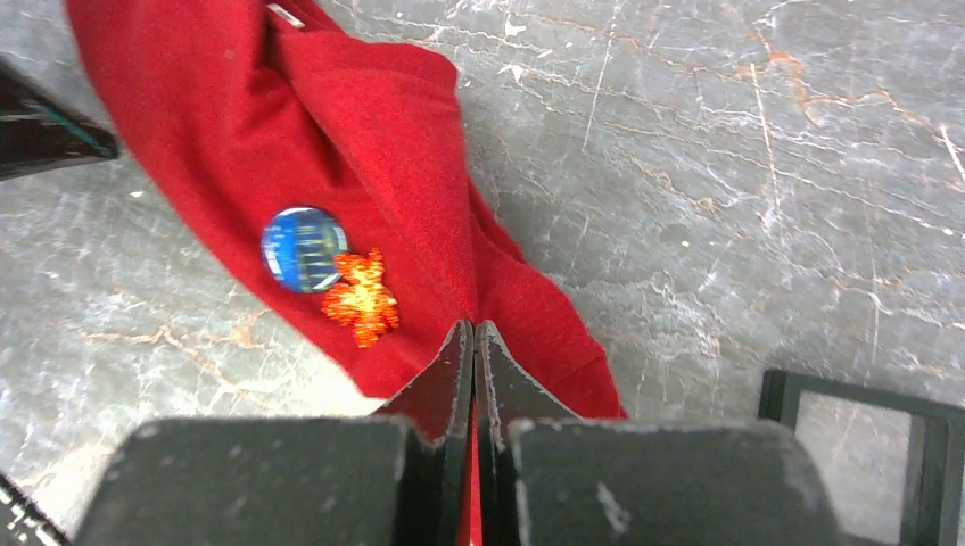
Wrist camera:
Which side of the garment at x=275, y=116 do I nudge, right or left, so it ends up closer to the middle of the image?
left
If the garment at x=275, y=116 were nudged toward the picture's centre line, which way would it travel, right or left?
right
